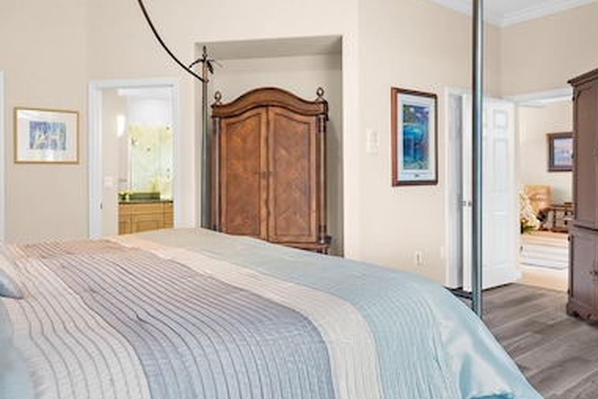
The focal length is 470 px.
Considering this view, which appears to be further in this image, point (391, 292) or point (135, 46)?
point (135, 46)

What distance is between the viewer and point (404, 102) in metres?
4.36

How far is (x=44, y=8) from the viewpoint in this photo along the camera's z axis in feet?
12.8

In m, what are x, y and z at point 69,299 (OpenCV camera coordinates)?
(-0.69, 0.30, 1.39)

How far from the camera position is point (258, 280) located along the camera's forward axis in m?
1.61

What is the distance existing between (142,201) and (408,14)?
4.03 metres

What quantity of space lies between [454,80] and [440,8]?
2.35 feet

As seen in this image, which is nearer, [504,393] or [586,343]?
[504,393]

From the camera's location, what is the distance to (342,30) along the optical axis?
3982mm

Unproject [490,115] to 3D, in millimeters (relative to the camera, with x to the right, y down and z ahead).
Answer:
(1982, -886, 5078)

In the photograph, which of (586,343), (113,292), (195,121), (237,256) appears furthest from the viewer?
(195,121)

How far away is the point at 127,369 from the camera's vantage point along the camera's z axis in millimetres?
947

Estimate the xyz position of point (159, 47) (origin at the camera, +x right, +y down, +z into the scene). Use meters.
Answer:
(-1.25, -1.36, 4.10)

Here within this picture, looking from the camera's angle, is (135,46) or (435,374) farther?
(135,46)

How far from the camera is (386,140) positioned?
13.9ft

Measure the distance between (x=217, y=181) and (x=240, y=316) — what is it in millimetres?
2994

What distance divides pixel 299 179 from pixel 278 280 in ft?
8.12

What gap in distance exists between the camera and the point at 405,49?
436cm

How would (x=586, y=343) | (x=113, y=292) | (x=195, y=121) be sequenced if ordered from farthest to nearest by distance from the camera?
(x=195, y=121) → (x=586, y=343) → (x=113, y=292)

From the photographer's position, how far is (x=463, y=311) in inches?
62.9

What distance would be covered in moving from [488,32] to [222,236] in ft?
13.6

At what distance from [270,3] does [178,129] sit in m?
1.35

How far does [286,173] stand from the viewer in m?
4.05
